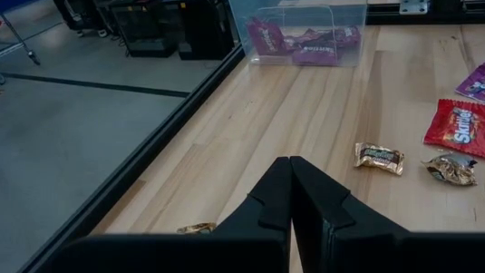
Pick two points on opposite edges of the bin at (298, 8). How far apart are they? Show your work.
Real span ≈ 21.7 cm
Edge pixels: (232, 9), (365, 9)
Apparent span = 365 − 232 = 133 px
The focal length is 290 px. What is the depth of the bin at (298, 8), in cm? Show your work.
Depth = focal length × real span / apparent span = 290 × 21.7 / 133 = 47.3 cm
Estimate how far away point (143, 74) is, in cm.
264.2
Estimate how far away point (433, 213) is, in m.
0.27
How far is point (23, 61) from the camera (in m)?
3.48
